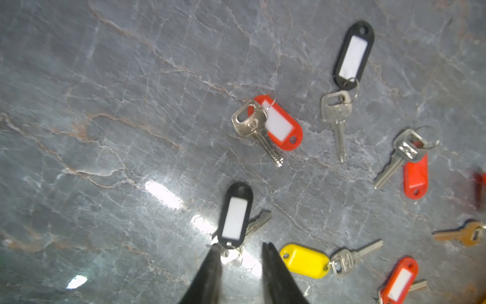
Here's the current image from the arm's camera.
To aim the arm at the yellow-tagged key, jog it 57 millimeters right and 59 millimeters down.
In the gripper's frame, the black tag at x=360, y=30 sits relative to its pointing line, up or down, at 108 millimeters up.
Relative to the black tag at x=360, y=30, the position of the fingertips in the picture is lower.
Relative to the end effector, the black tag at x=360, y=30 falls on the right.
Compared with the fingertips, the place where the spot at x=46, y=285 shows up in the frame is lower.
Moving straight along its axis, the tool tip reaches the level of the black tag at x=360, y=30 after 93 millimeters.
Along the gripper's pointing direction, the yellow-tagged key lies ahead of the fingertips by 30 millimeters.
